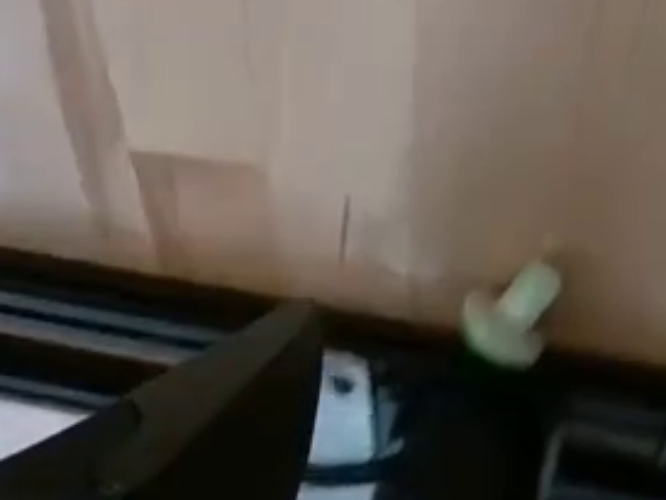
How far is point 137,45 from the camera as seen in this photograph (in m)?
0.24

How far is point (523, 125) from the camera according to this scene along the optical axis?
0.22 metres

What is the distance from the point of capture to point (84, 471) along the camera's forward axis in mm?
65

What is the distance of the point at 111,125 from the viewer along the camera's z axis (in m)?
0.27

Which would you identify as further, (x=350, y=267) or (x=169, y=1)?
(x=350, y=267)

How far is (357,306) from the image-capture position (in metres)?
0.29

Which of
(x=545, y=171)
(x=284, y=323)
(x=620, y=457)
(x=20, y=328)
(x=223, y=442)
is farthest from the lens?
(x=20, y=328)

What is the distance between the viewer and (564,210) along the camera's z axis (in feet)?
0.78

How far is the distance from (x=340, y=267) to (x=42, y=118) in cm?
11.0

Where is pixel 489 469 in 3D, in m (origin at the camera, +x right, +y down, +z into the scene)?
(0.049, 0.068, 0.243)

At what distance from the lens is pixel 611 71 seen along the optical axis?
20.0 cm

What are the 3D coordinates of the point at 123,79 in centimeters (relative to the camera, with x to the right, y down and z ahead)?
(-6.4, -5.3, 25.3)

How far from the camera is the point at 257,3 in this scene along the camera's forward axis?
0.22m

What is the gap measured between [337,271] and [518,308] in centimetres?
6.7

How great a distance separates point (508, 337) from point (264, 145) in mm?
100

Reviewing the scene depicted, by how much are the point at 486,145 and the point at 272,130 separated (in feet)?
0.22

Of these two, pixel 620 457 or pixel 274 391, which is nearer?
pixel 274 391

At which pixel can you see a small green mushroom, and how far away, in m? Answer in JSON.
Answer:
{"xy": [511, 310], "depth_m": 0.252}
